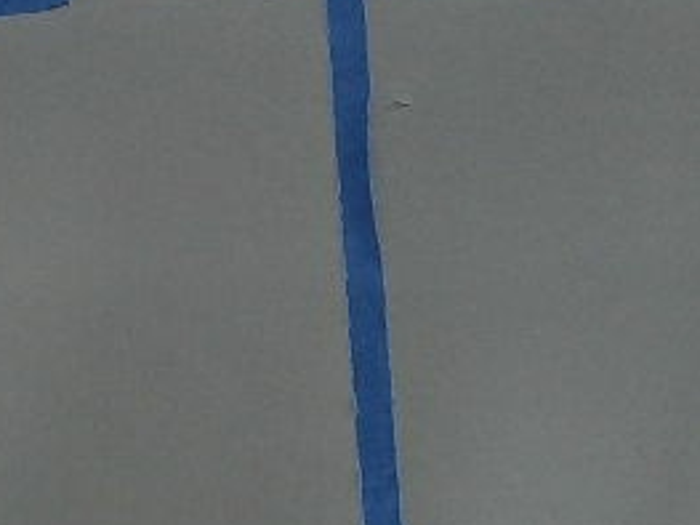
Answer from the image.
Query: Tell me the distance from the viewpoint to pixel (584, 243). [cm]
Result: 31.7
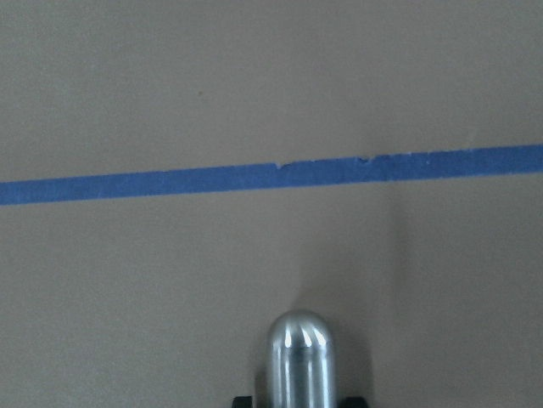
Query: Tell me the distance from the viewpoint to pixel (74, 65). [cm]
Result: 16.2
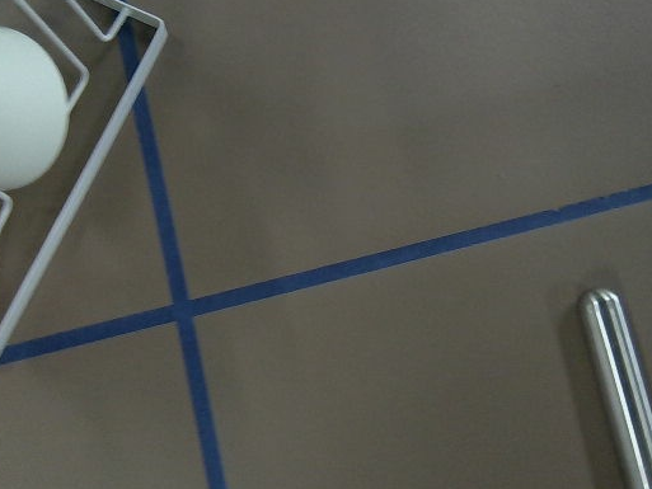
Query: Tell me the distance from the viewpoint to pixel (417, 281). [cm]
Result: 35.8
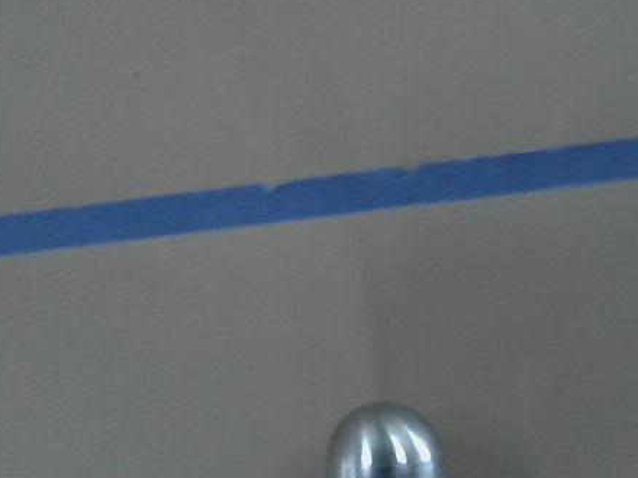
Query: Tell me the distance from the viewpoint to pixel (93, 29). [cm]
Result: 16.2
